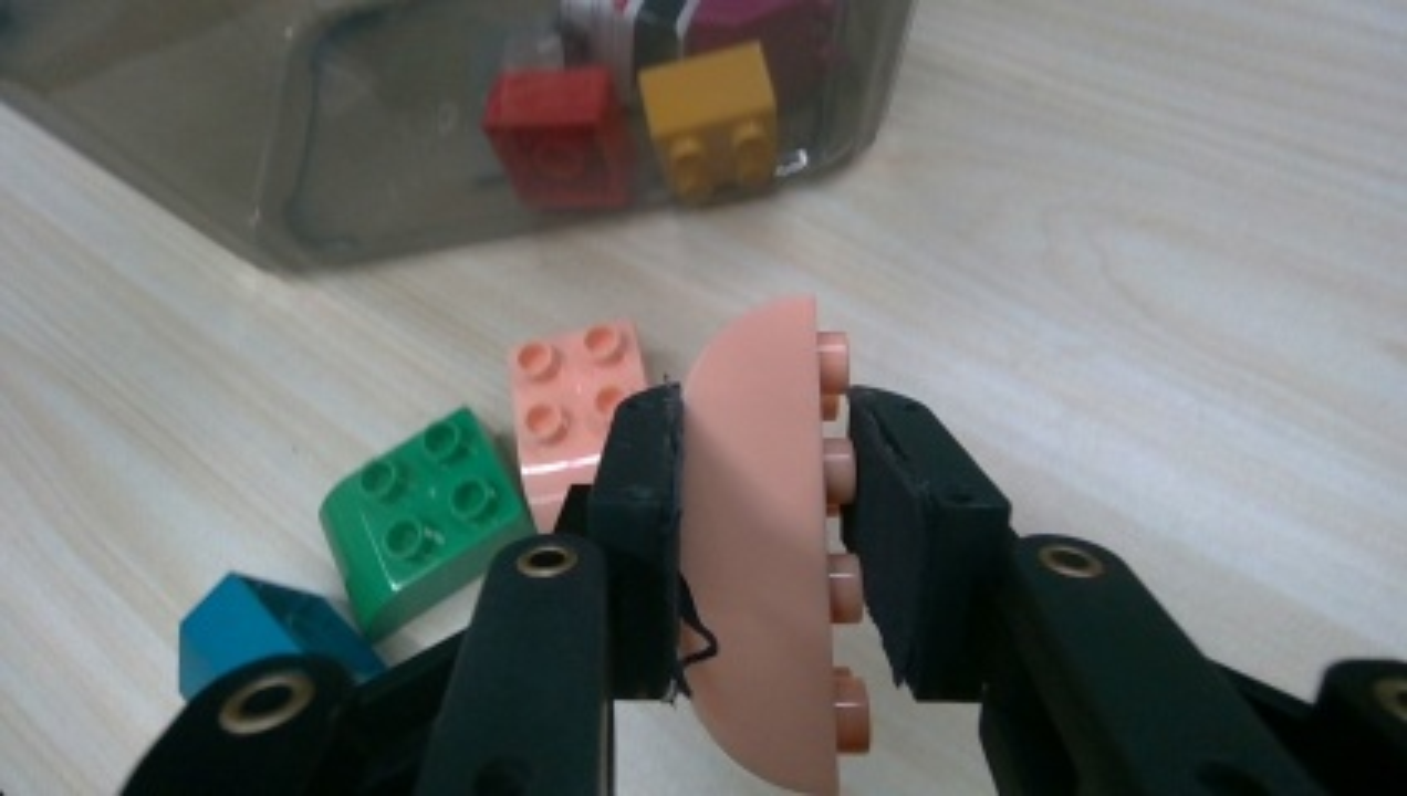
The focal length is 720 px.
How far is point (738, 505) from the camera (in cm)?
9.3
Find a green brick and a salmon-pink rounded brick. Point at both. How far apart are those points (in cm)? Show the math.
Green brick: at (423, 512), depth: about 15.8 cm
Salmon-pink rounded brick: at (579, 369), depth: about 16.8 cm
Difference in the image plane: about 4.6 cm
Depth difference = 16.8 - 15.8 = 1.0 cm
Total distance = sqrt(difference in the image plane^2 + depth difference^2) = sqrt(4.6^2 + 1.0^2) = 4.7 cm
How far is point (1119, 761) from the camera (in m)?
0.046
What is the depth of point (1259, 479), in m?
0.160
